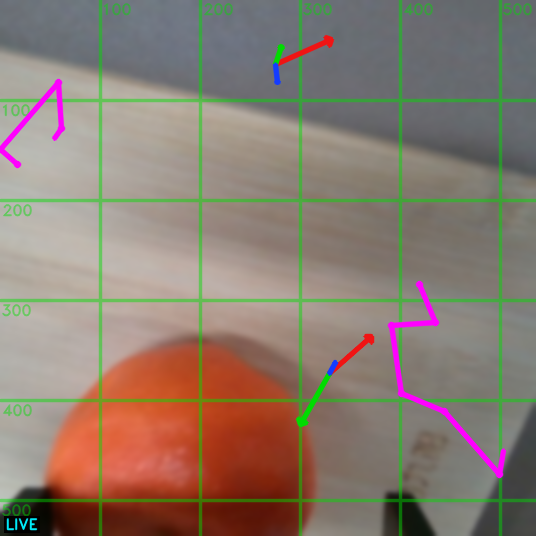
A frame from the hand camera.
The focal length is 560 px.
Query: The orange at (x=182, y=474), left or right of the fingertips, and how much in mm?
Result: left by 7 mm
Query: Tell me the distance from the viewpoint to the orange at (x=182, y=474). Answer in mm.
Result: around 135 mm
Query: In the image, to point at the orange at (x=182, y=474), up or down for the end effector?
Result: up
